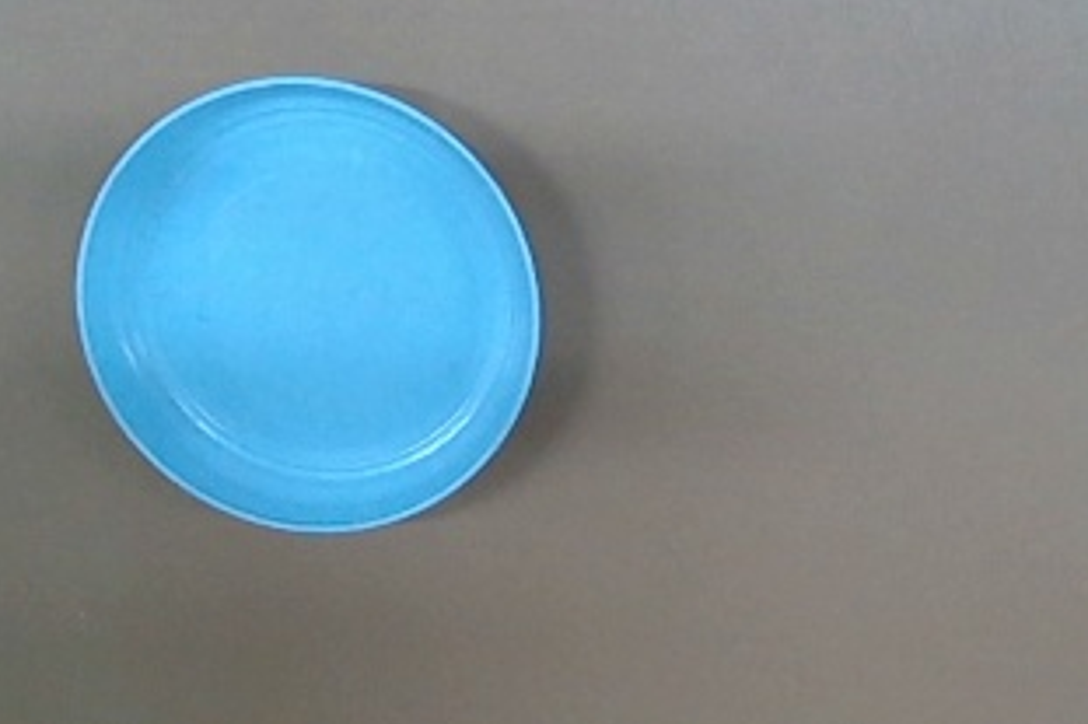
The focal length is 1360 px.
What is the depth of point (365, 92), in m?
0.553
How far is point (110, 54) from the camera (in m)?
0.573
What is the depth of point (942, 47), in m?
0.563
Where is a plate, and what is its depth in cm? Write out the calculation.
Pixel: (306, 271)
Opposite edges: (78, 304), (540, 304)
Span in the image = 540 - 78 = 462 px
Real span ≈ 19.8 cm
Distance from the camera = focal length · real span / span in the image = 1360 · 19.8 / 462 = 58.3 cm
